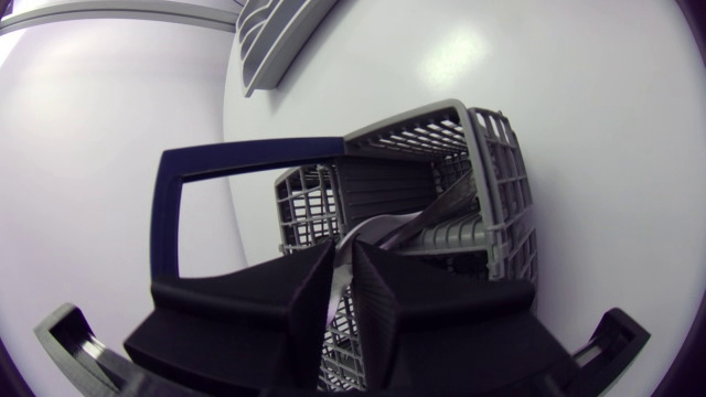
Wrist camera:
Prompt: What's the distance from my viewpoint to the blue handle at x=166, y=210 in centimeters? Just the number.
Response: 6.8

Prompt: Give me the depth of the spot at x=203, y=164. I need it in centimeters. Just the number.
Response: 8.0

Prompt: For this photo, is the spot at x=415, y=200 or the spot at x=424, y=24 closer to the camera?
Response: spot at x=415, y=200

